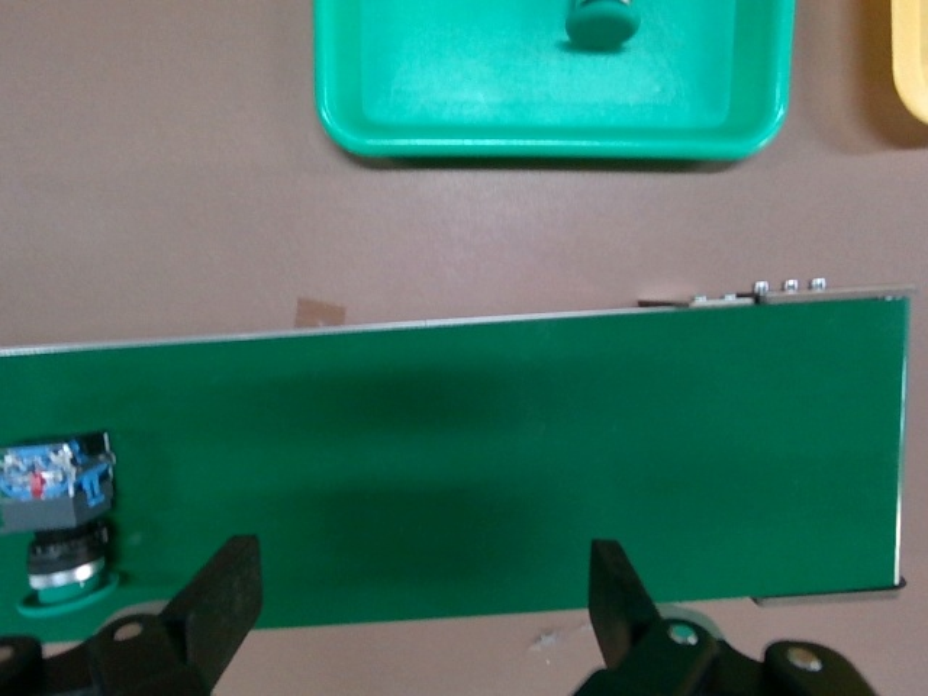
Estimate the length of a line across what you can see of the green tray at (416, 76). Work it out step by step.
Actual span ≈ 25.1 cm
Edges: (316, 79), (788, 79)
Span in pixels = 788 - 316 = 472 px
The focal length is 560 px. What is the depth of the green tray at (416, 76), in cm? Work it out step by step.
Distance = focal length × actual span / span in pixels = 560 × 25.1 / 472 = 29.8 cm
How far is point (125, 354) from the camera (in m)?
0.264
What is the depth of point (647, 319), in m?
0.264
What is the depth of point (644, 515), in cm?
27.7
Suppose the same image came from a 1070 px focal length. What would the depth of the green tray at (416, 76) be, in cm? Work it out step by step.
Distance = focal length × actual span / span in pixels = 1070 × 25.1 / 472 = 56.9 cm
